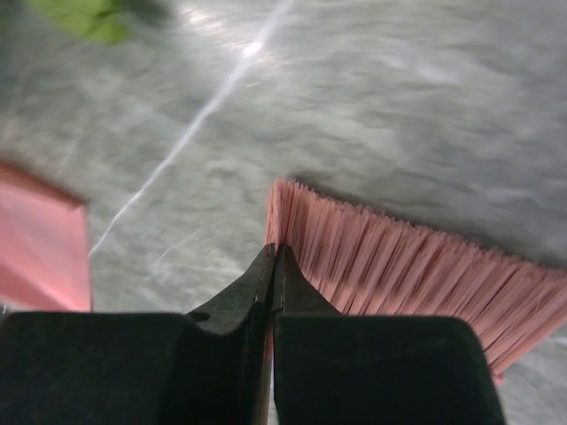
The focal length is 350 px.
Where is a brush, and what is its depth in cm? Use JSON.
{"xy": [373, 263], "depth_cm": 14.6}
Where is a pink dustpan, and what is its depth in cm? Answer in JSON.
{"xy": [44, 243], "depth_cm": 25.0}
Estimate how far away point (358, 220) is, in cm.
14.0
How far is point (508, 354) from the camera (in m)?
0.150
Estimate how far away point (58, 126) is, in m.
0.174
